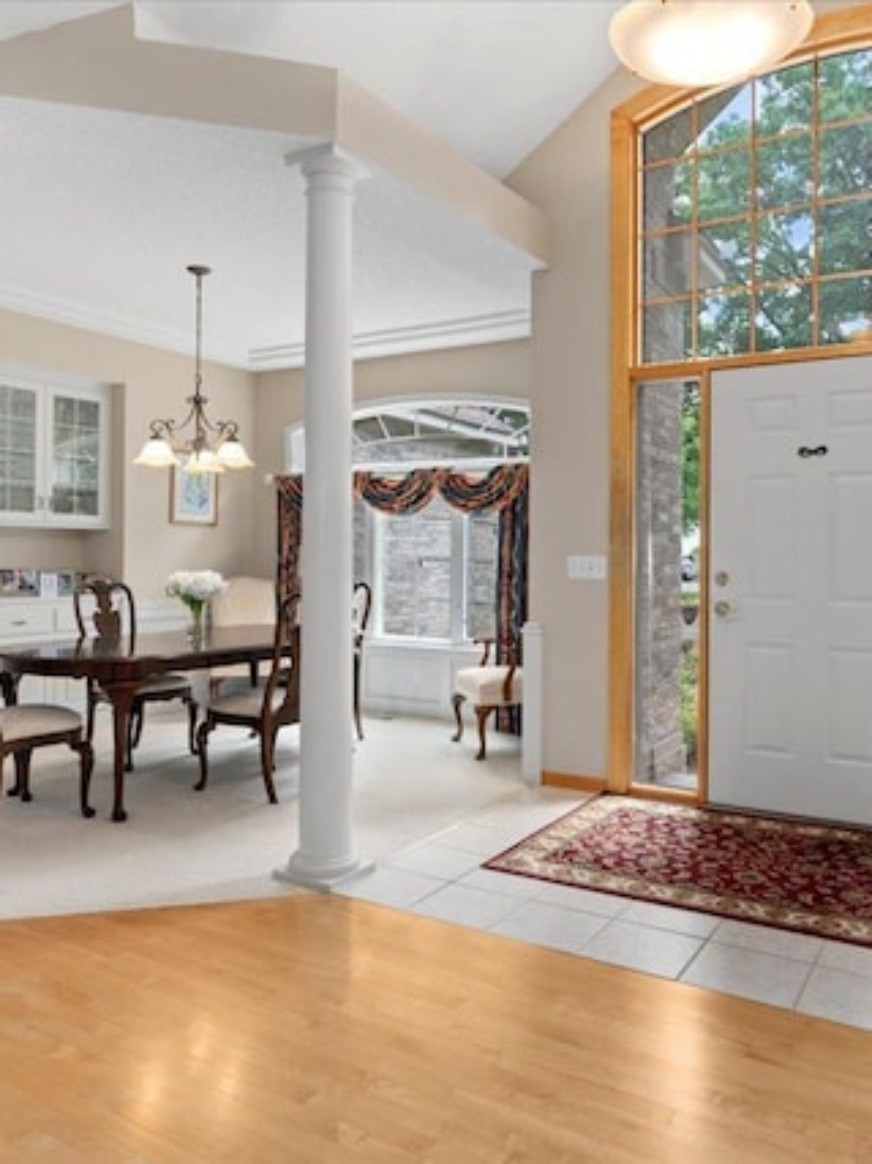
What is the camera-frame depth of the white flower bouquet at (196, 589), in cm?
490.6
